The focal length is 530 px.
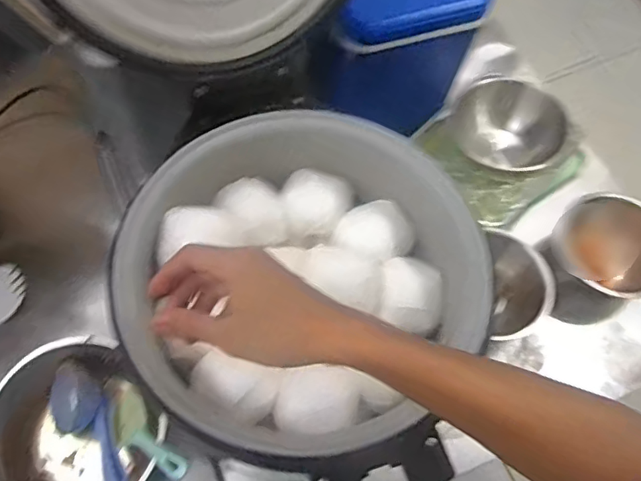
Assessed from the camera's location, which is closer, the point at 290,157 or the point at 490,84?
the point at 290,157

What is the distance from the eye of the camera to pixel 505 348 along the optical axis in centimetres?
81.9

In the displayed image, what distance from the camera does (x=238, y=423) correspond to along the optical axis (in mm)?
500

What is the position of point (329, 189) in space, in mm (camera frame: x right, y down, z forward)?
(10, -60, 633)

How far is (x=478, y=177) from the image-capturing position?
909mm

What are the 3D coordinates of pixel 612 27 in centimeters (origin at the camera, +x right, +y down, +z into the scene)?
(120.8, -87.8, 230.5)

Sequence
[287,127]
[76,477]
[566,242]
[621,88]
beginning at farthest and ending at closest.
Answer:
[621,88]
[566,242]
[76,477]
[287,127]

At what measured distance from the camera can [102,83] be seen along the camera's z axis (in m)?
0.945

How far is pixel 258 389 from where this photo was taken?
520 millimetres

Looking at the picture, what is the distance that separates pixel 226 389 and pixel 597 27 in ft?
7.993

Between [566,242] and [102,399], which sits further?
[566,242]

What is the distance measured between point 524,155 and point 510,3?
180.2 centimetres

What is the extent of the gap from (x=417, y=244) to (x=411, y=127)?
0.363m

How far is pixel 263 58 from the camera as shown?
58.8 cm

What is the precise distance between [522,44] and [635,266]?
1919 mm

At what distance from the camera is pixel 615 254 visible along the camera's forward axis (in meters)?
0.855

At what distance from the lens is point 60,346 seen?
0.713 m

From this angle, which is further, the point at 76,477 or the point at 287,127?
the point at 76,477

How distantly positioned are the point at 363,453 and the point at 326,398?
0.324 ft

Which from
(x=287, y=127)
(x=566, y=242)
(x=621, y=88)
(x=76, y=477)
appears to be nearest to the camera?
(x=287, y=127)

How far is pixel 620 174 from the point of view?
92.05 inches

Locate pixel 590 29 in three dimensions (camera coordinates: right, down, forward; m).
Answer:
(1.137, -0.887, 2.338)

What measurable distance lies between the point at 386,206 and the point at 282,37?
22.2 cm
